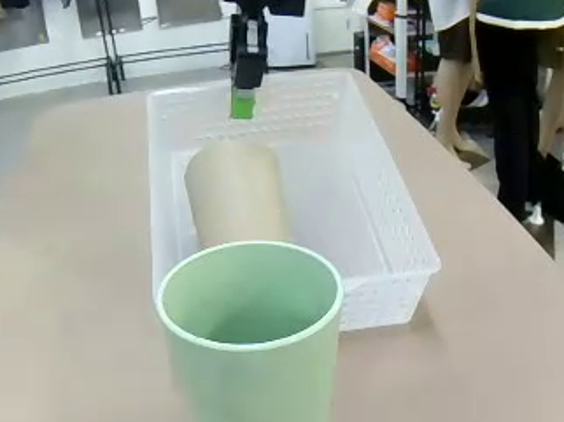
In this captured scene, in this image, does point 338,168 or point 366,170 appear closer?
point 366,170

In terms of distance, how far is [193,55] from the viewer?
4059 mm

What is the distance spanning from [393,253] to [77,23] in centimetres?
382.0

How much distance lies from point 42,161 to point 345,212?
0.455 meters

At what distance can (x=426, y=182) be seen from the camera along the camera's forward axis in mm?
736

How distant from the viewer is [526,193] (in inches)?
83.55

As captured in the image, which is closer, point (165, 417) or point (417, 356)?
point (165, 417)

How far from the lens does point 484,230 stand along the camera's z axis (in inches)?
25.13

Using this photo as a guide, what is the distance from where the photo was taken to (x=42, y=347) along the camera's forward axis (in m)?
0.500

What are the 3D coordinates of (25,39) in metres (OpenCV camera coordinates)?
(-1.642, -1.177, 3.875)

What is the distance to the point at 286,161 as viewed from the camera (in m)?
0.707

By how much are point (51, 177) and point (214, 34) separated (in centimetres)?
337.0

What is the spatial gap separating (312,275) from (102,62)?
158.06 inches

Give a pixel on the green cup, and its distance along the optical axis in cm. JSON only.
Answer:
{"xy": [251, 387], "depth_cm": 26.6}

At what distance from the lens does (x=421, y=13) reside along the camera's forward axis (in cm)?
296.6

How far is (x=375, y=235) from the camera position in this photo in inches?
23.44

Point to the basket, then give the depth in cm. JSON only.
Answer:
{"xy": [389, 232], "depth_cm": 55.5}

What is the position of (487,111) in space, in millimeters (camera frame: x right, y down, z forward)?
(1009, -505, 3009)

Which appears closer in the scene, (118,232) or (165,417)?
(165,417)
